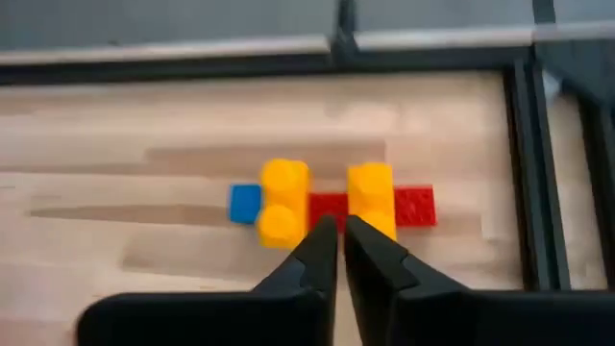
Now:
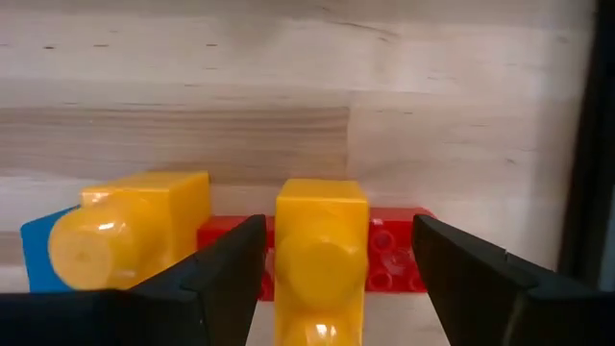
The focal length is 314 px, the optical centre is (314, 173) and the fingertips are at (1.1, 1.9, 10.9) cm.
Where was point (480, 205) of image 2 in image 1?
[460, 184]
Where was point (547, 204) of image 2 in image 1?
[500, 183]
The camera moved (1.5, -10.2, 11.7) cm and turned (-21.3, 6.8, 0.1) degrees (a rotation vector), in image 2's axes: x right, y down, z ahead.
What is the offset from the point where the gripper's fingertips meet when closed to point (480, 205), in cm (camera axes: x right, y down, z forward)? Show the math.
Same point in image 1: (460, 184)
Lens distortion: small
With the camera's turn undone = (460, 184) rotated by (21.3, -6.8, -0.1) degrees = (423, 65)
Disparity in y = 65 − 205 = -140 px
Pixels from centre = 65 − 173 = -108 px
Depth = (focal length × move down − pixels from centre × move ahead) ÷ disparity = (314 × (-10.2) − (-108) × 11.7) ÷ (-140) = (-3202.8 − (-1263.6)) ÷ (-140) = -1939.2 ÷ (-140) = 13.9 cm
Right of the camera = (x − centre x) × depth ÷ focal length = (480 − 314) × 13.9 ÷ 314 = 7.3 cm
Down from the camera = (y − centre y) × depth ÷ focal length = (205 − 173) × 13.9 ÷ 314 = 1.4 cm
Offset = (right, down, depth) − fingertips = (7.3, 1.4, 13.9) − (1.1, 1.9, 10.9) = (6.2, -0.5, 3.0) cm
Between the fingers? no
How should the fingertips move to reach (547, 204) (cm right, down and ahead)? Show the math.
Same point in image 1: (500, 183)
Lens distortion: small
With the camera's turn undone = (500, 183) rotated by (21.3, -6.8, -0.1) degrees = (461, 65)
Disparity in y = 65 − 204 = -139 px
Pixels from centre = 65 − 173 = -108 px
Depth = (focal length × move down − pixels from centre × move ahead) ÷ disparity = (314 × (-10.2) − (-108) × 11.7) ÷ (-139) = (-3202.8 − (-1263.6)) ÷ (-139) = -1939.2 ÷ (-139) = 14.0 cm
Right of the camera = (x − centre x) × depth ÷ focal length = (547 − 314) × 14.0 ÷ 314 = 10.4 cm
Down from the camera = (y − centre y) × depth ÷ focal length = (204 − 173) × 14.0 ÷ 314 = 1.4 cm
Offset = (right, down, depth) − fingertips = (10.4, 1.4, 14.0) − (1.1, 1.9, 10.9) = (9.3, -0.5, 3.1) cm
Between the fingers? no
